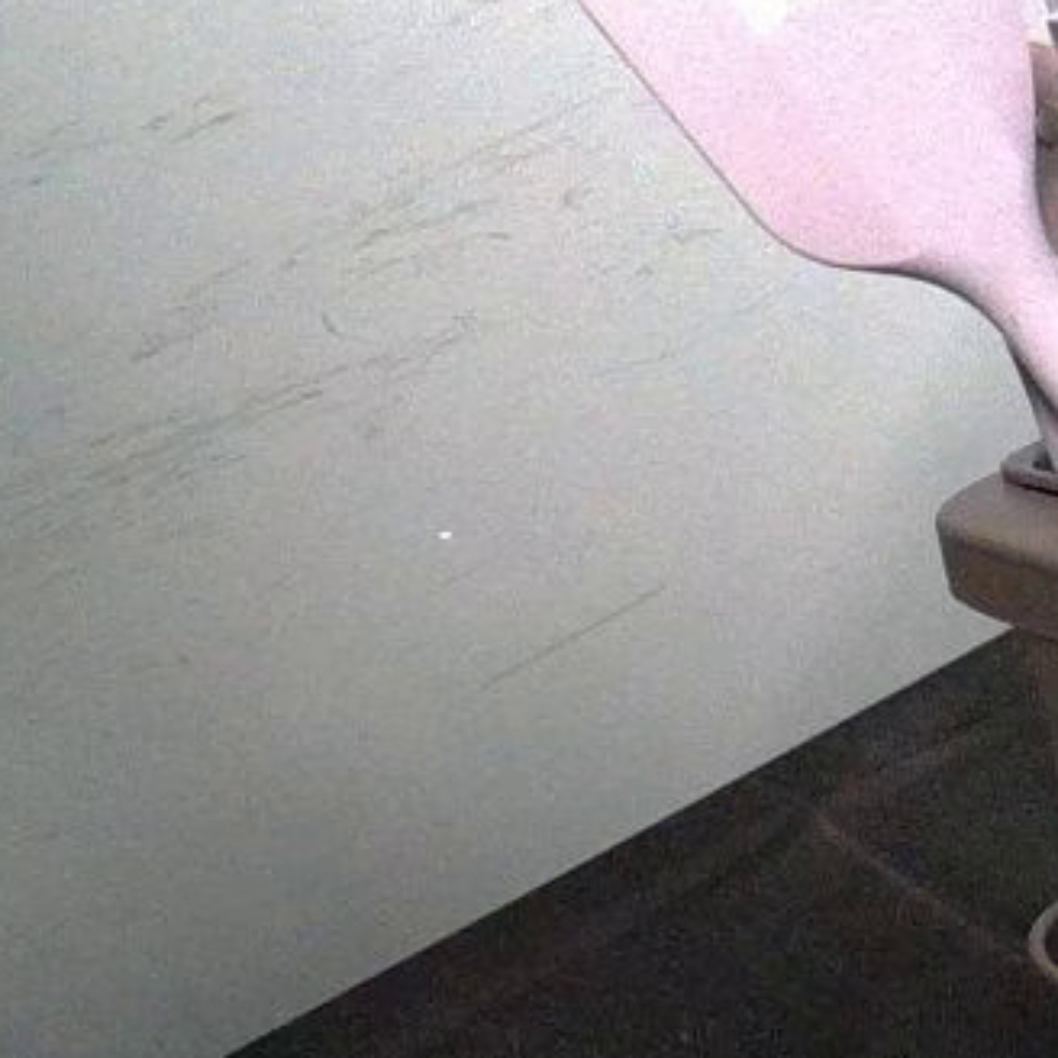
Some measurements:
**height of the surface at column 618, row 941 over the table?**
0.00 m.

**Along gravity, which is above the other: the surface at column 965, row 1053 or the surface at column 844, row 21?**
The surface at column 844, row 21.

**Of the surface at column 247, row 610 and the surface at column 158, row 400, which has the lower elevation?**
The surface at column 247, row 610.

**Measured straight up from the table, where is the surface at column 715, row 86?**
0.26 m.

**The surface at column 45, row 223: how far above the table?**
0.22 m.

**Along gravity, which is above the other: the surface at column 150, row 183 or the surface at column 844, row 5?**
The surface at column 844, row 5.

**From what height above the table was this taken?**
0.29 m.

